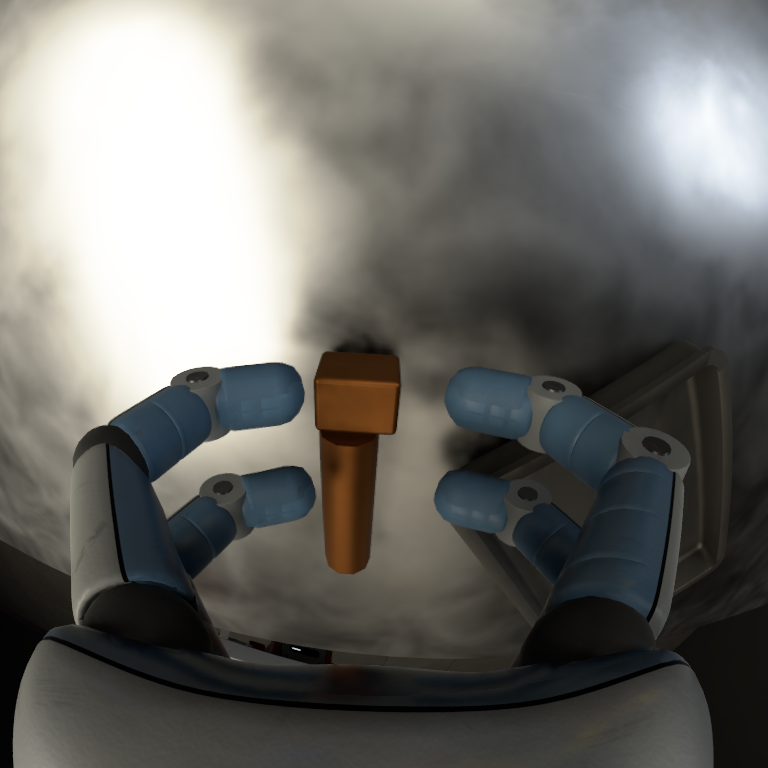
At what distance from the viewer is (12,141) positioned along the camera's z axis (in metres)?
0.101

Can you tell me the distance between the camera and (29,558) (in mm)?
1660

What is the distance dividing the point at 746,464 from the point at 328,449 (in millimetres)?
261

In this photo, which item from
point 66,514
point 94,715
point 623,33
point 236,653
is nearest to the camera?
point 94,715

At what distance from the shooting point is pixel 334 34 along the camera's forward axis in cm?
9.8

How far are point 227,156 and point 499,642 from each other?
1.096 feet

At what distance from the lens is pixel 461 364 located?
15.1cm

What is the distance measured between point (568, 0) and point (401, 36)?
0.069 m

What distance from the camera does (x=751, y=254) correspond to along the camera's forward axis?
0.410 ft

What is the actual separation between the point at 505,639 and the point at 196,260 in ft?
1.005

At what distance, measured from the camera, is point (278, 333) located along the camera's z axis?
0.477 feet

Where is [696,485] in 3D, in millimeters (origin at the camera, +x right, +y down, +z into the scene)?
(185, 60, 179)

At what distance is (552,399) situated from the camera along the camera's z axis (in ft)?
0.306

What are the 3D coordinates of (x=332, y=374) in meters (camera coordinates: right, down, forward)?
(-0.017, -0.003, 0.130)

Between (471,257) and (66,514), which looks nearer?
(471,257)

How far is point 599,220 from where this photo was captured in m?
0.125

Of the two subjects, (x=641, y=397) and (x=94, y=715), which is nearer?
(x=94, y=715)

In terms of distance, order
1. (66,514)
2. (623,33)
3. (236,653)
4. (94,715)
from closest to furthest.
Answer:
(94,715) → (623,33) → (66,514) → (236,653)

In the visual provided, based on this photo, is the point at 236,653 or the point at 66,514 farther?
the point at 236,653

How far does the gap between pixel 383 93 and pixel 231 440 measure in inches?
5.95

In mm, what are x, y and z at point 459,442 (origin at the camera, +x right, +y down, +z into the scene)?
(32, 25, 166)

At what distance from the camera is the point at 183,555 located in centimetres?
9.2

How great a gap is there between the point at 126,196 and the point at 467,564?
24.1 cm
